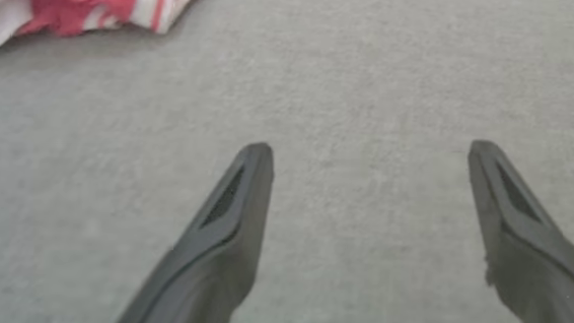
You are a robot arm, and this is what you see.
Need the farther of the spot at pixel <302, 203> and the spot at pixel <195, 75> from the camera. the spot at pixel <195, 75>
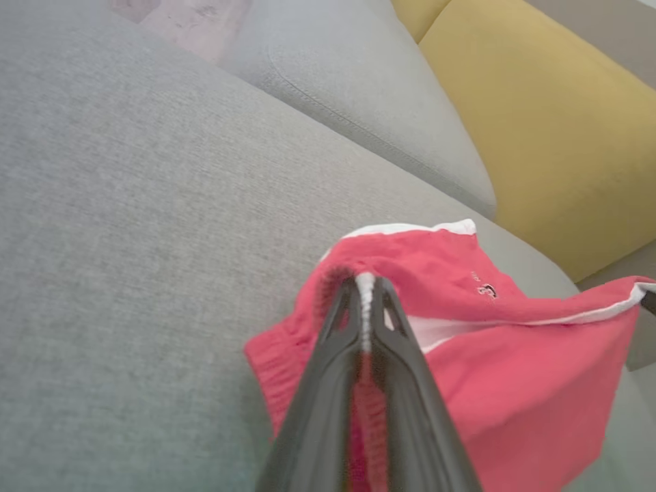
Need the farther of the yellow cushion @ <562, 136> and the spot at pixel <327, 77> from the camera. the yellow cushion @ <562, 136>
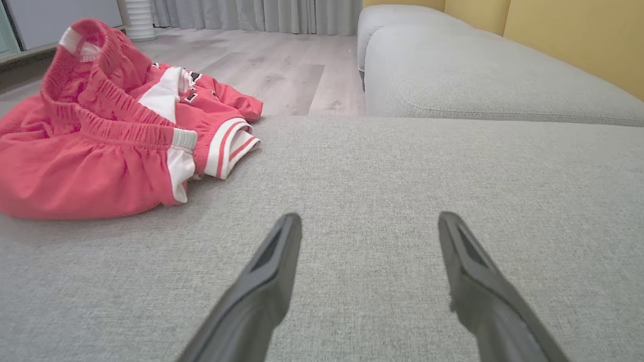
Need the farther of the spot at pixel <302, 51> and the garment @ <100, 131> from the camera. the spot at pixel <302, 51>
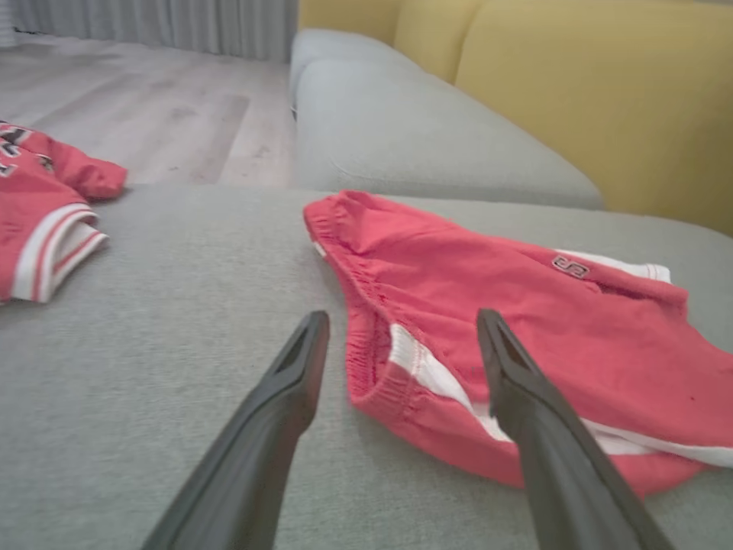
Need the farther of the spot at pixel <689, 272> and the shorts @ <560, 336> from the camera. the spot at pixel <689, 272>
